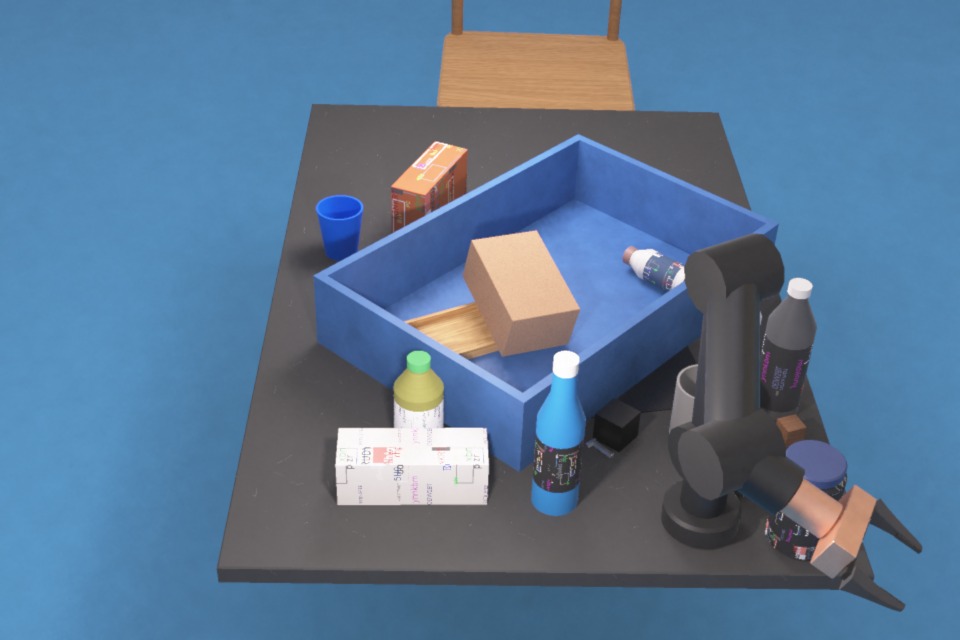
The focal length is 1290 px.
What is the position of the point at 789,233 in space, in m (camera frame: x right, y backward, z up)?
(0.796, -3.318, 0.222)

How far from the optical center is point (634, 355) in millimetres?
1814

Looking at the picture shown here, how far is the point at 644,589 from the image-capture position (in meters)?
2.339

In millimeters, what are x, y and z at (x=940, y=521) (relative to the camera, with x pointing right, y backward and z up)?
(892, -2499, -390)

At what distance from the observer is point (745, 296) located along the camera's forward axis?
1.385 metres

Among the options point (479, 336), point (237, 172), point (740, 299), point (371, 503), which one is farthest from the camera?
point (237, 172)

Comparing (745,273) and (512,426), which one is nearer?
(745,273)

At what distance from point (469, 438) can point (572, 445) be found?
0.147 meters

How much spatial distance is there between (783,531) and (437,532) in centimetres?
42.6

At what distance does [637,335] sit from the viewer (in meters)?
1.793

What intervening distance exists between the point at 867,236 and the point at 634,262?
147.7cm

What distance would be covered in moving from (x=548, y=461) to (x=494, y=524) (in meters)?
0.112

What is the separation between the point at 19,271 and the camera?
3086mm

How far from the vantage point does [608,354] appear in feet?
5.748

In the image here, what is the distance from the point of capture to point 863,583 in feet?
4.142

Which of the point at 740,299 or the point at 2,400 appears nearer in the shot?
the point at 740,299

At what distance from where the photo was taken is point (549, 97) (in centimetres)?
288.7

